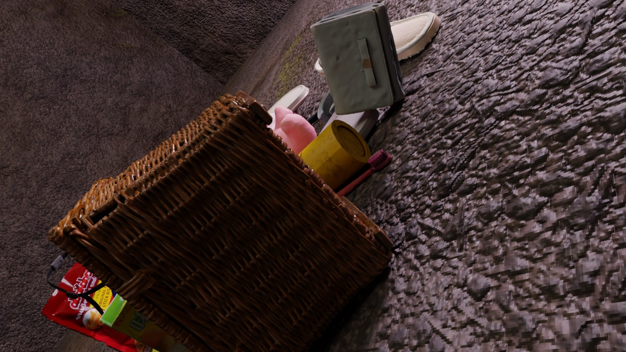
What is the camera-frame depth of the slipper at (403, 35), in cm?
74.2
